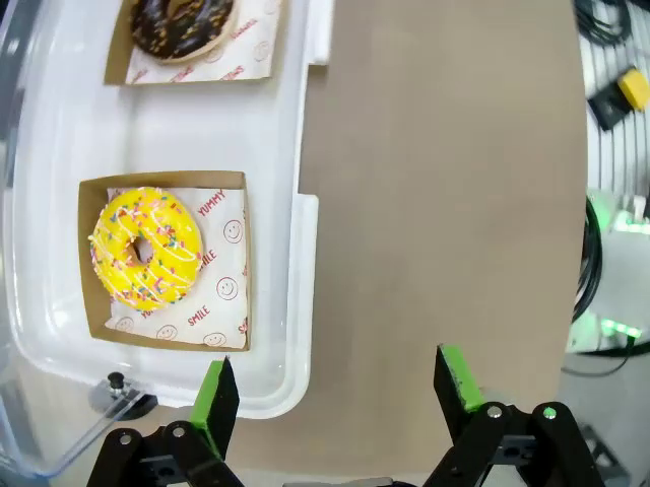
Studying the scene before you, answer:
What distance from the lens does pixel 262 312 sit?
28.4cm

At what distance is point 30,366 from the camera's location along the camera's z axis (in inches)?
12.06

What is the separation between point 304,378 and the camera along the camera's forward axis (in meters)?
0.27

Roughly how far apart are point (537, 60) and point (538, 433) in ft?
1.07

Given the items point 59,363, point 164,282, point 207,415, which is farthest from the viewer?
point 59,363

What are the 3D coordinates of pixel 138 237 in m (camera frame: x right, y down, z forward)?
(-0.152, -0.009, 0.274)

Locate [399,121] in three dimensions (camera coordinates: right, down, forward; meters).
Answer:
(0.060, -0.102, 0.277)

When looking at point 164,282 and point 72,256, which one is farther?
point 72,256

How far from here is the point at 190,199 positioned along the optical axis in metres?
0.27

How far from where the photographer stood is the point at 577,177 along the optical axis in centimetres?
28.3

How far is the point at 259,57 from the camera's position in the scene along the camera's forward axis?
0.26 m

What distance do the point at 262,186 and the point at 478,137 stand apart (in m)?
0.18

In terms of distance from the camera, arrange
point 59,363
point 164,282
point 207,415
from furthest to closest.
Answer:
point 59,363, point 164,282, point 207,415

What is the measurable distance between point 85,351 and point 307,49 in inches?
13.04

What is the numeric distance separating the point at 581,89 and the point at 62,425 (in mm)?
667

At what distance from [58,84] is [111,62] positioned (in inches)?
3.52

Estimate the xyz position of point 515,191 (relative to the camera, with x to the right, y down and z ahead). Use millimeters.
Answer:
(164, -50, 284)

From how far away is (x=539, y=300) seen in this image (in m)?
0.29

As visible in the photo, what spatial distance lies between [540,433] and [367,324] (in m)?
0.21

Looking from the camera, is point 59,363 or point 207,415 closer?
point 207,415

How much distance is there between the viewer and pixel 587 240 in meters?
0.40

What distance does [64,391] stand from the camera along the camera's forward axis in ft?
1.01

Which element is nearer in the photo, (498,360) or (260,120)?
(260,120)
